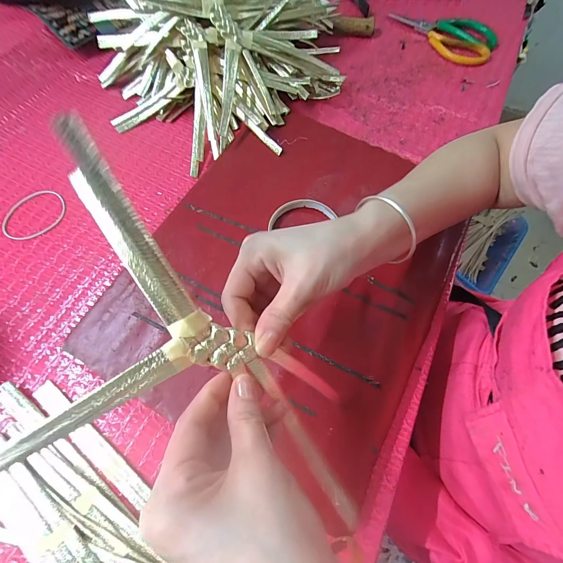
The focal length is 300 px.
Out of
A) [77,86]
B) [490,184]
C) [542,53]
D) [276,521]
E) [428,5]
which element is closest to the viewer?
[276,521]

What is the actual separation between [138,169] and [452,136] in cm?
43.6

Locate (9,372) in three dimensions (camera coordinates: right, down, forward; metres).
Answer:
(-0.266, 0.091, 0.302)

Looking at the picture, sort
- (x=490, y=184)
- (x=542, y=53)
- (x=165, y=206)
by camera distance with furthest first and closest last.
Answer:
(x=542, y=53)
(x=165, y=206)
(x=490, y=184)

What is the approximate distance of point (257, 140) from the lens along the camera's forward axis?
407mm

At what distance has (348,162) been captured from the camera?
399 mm

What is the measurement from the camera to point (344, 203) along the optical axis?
38.6 cm

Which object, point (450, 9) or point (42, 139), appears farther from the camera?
point (450, 9)

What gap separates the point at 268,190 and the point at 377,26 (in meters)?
0.40

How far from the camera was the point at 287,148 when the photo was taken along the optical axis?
15.84 inches

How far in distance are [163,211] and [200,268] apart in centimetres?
10.8

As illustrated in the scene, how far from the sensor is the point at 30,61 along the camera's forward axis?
466 millimetres

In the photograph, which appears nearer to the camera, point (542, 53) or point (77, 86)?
point (77, 86)

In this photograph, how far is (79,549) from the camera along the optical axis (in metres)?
0.23

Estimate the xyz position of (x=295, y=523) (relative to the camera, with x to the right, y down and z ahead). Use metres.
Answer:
(0.006, 0.095, 0.112)

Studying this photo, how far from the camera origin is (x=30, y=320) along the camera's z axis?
0.33 metres

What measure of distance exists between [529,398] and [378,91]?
1.502 ft

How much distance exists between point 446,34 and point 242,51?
0.37m

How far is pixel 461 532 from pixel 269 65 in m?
0.63

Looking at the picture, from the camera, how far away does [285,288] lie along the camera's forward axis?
181 mm

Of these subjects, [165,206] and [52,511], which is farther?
[165,206]

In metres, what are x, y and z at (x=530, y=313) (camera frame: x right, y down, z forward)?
(0.169, 0.022, 0.199)

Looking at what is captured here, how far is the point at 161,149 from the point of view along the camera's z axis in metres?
0.43
